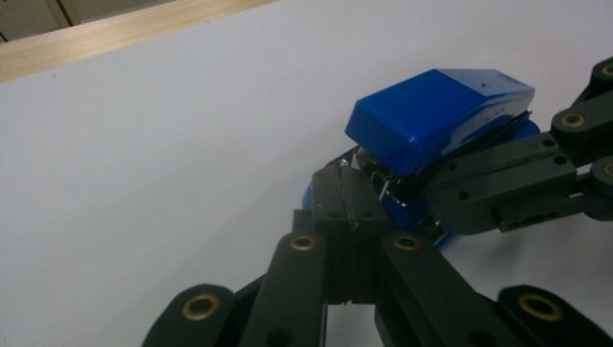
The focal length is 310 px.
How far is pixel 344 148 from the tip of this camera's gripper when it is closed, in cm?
5.7

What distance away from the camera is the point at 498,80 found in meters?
0.12

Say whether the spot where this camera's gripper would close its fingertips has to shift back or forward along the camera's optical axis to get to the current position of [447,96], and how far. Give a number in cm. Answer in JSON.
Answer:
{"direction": "back", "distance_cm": 2.1}

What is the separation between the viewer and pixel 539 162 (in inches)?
3.56

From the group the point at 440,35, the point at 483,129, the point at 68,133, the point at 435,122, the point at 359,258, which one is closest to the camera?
the point at 359,258

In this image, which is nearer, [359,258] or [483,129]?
[359,258]

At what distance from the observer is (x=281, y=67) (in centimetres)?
20.9

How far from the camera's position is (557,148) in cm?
9.1

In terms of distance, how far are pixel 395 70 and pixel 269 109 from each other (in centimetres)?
9.6

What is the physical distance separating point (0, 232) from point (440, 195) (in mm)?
164

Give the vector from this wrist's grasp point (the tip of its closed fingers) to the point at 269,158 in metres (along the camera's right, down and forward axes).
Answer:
(-0.028, -0.015, 0.043)

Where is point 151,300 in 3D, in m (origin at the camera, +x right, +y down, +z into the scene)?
(-0.055, 0.044, 0.110)

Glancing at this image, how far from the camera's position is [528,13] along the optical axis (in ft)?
0.97

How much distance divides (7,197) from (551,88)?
31.3cm

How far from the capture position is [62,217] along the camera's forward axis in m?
0.13

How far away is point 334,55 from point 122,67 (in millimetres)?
140

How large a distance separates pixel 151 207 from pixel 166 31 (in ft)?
0.68

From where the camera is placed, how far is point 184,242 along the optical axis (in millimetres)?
124

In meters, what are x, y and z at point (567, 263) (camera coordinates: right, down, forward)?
(0.108, 0.037, 0.129)

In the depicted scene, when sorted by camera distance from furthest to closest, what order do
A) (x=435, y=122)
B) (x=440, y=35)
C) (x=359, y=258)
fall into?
(x=440, y=35) > (x=435, y=122) > (x=359, y=258)

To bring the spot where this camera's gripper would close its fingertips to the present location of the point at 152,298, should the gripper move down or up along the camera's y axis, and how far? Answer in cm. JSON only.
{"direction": "down", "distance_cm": 3.6}

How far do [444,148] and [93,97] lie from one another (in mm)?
186

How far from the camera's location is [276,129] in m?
0.17

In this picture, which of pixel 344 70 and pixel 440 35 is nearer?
pixel 344 70

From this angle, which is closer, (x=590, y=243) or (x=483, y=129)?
(x=483, y=129)

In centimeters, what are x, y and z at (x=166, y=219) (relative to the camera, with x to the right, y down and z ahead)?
(-5.8, 1.9, 13.0)

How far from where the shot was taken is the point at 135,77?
0.628ft
